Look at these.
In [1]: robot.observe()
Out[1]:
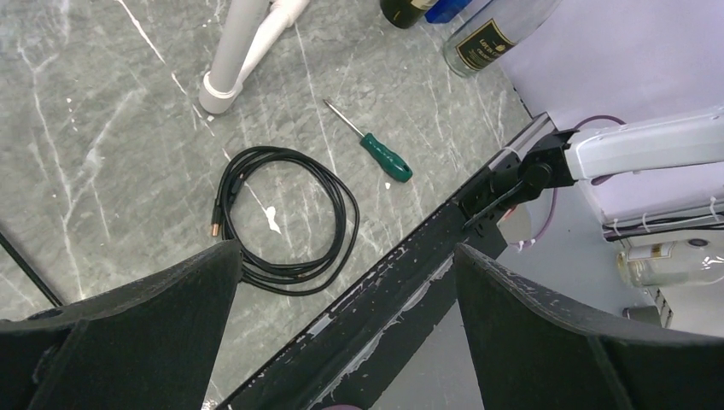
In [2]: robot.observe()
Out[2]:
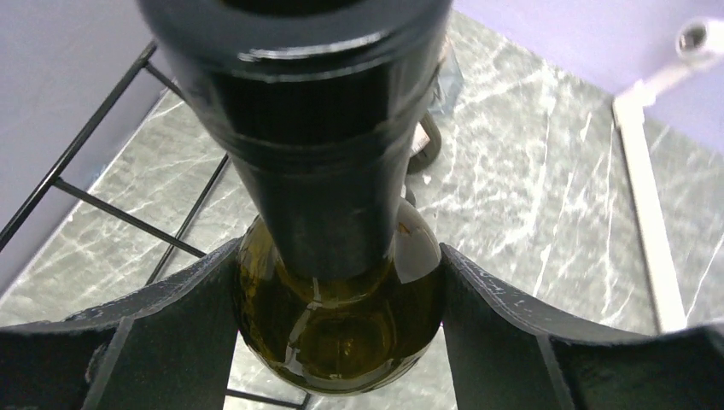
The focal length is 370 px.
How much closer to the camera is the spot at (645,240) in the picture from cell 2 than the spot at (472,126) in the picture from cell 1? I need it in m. 0.185m
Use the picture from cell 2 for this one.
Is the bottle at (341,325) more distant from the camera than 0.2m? No
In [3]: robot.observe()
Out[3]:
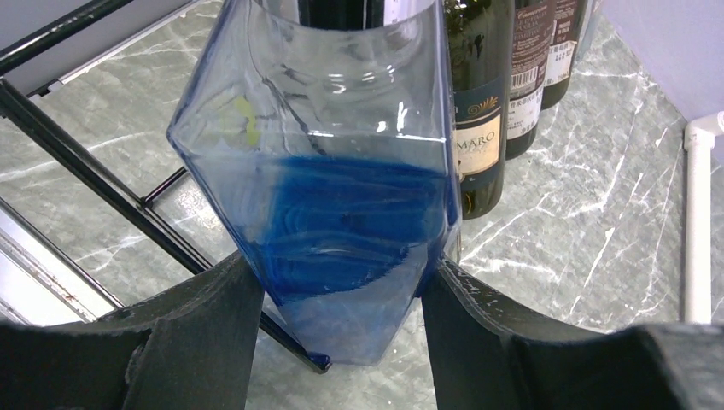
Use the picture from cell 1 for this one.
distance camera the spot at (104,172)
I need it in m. 0.349m
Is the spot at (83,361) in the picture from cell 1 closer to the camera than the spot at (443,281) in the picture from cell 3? Yes
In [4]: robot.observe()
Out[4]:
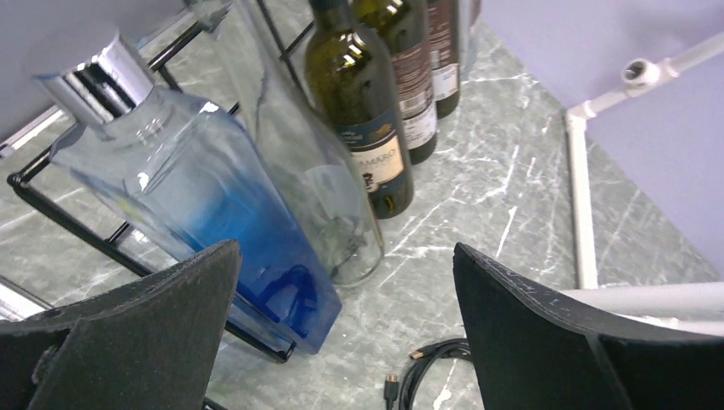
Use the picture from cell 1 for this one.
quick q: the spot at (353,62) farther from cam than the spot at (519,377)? Yes
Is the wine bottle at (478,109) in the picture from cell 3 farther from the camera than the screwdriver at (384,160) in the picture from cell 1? No
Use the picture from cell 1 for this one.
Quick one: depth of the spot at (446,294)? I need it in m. 0.523m
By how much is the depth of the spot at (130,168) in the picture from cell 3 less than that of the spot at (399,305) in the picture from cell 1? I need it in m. 0.189m
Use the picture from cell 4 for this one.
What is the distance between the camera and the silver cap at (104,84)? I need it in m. 0.126m
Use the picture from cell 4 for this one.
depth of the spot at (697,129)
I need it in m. 0.621m
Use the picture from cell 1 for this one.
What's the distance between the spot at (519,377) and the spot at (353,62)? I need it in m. 0.529m
